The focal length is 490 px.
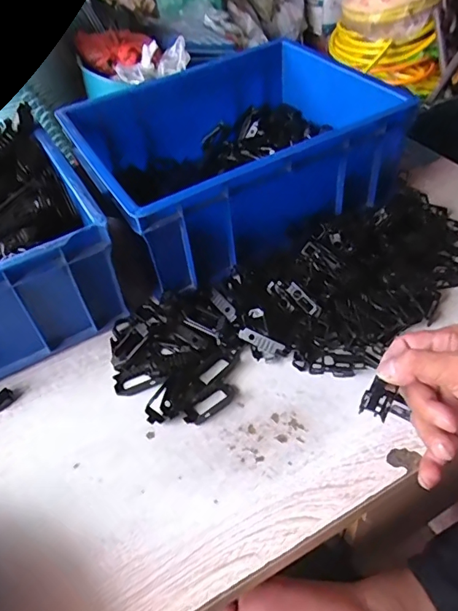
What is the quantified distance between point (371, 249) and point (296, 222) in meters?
0.09

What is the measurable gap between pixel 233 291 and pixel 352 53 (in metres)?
1.93

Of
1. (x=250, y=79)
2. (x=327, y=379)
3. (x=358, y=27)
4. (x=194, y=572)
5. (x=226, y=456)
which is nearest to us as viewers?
(x=194, y=572)

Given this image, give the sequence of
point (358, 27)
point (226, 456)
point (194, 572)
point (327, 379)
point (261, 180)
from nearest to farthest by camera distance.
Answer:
1. point (194, 572)
2. point (226, 456)
3. point (327, 379)
4. point (261, 180)
5. point (358, 27)

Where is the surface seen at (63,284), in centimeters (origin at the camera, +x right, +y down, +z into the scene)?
(-15.2, -1.9, 44.6)

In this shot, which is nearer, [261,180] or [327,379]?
[327,379]

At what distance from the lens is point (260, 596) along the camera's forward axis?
497 millimetres

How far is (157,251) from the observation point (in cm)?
51.0

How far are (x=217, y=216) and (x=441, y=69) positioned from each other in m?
1.88

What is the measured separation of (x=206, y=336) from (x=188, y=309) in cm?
3.6

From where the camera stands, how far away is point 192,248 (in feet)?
1.60

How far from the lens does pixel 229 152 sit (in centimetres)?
66.8

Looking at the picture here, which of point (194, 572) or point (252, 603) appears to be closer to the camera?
point (194, 572)

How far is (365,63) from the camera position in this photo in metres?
2.04

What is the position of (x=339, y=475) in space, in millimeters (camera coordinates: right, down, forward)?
(87, 133, 382)

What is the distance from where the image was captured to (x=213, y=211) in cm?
47.4

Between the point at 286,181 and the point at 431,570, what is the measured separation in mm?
420

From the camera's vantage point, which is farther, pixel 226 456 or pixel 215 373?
pixel 215 373

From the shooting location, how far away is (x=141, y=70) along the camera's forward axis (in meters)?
1.46

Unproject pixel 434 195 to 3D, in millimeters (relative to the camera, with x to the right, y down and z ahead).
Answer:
(257, -138, 608)

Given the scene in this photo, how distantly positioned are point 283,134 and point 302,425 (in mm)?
399

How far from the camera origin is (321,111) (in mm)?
685

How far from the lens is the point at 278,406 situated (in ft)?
1.41
